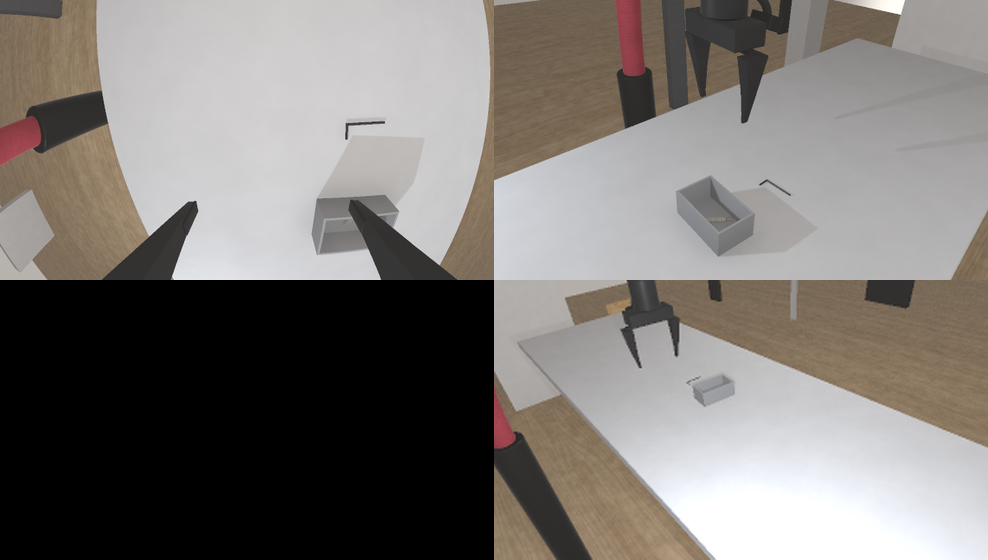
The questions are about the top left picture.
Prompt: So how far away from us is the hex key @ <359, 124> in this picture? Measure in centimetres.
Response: 21.9 centimetres

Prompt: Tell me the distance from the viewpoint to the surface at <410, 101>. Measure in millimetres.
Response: 205 millimetres

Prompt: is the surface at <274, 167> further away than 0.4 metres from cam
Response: No

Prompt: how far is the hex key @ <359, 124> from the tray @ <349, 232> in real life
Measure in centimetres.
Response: 16.0 centimetres

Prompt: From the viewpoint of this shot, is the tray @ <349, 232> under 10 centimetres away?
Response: No

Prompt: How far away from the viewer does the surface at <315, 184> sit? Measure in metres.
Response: 0.250 metres

